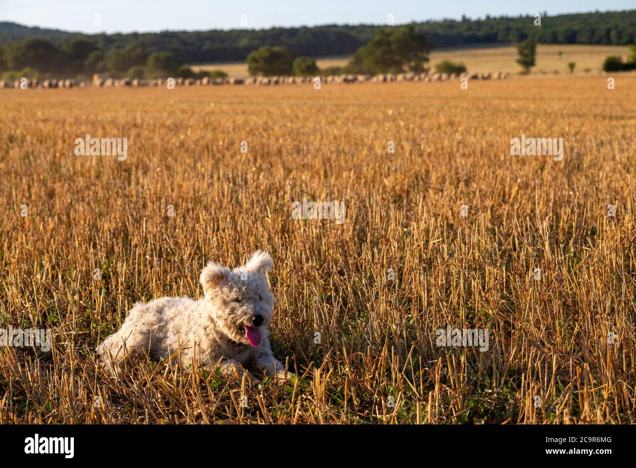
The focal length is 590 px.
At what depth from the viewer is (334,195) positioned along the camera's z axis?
24.5ft

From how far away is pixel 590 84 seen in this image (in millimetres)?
40219

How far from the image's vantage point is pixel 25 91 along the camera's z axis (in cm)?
5578

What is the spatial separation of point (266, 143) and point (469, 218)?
689cm

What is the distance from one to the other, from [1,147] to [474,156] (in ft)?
32.4

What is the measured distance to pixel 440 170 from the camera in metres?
8.95

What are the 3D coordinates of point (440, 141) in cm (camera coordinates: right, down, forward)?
(255, -194, 1236)

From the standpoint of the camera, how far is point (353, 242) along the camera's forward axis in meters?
5.65

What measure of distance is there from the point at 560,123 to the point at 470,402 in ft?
48.1

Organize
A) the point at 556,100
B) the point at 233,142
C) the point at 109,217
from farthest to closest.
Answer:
the point at 556,100 → the point at 233,142 → the point at 109,217

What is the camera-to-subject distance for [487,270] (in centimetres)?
461

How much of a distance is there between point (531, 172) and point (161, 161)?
6244mm

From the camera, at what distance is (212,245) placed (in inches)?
207

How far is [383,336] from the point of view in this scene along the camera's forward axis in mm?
3783

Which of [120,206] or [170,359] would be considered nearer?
[170,359]

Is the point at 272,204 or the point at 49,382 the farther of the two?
the point at 272,204

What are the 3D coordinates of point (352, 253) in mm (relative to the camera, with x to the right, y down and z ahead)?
(314, 178, 5305)

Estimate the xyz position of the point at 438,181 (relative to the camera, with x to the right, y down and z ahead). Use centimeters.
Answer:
(169, -73, 829)

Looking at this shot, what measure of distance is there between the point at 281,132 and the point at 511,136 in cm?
547

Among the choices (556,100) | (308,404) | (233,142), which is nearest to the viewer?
(308,404)

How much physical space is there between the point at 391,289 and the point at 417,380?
1170 mm

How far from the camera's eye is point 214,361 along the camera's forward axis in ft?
11.0

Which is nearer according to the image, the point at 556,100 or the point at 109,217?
the point at 109,217
